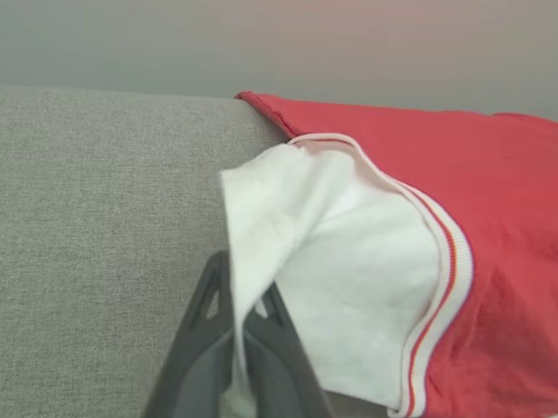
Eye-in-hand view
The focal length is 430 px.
Looking at this photo, what's the depth of the point at (x=161, y=76)? Reply in plain English.
Answer:
It's 21.5 in away.
Is the point at (x=318, y=197) nearer than 8.7 in to the camera or not? Reply YES or NO.
Answer:
YES
Camera distance of the point at (x=62, y=194)? Reply in plain English.
Answer:
Looks like 8.9 in.
What's the z-distance of the point at (x=117, y=409) from the camera? Reply in plain English.
Answer:
6.2 in from the camera.
Which of the point at (x=106, y=7) and the point at (x=107, y=133) is at the front, depth-wise? Reply in plain English.
Answer:
The nearer one is the point at (x=107, y=133).
Range to the point at (x=35, y=100)? Reply in plain English.
Answer:
Approximately 11.4 in.
